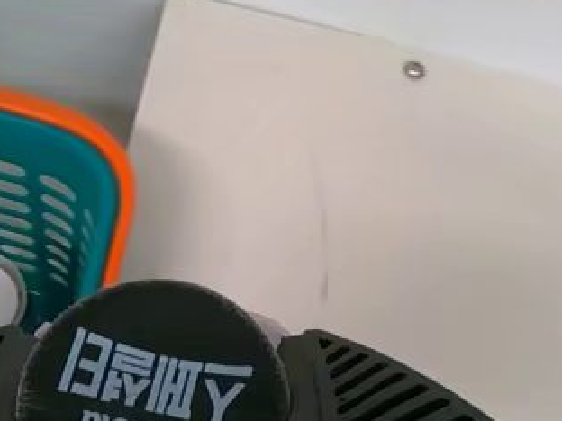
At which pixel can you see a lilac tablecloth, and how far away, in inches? The camera can't see the lilac tablecloth from here.
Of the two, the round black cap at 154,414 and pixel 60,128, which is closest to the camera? The round black cap at 154,414.
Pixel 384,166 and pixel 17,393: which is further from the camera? Pixel 384,166.
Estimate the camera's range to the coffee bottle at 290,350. No coffee bottle in view, so I can't say.
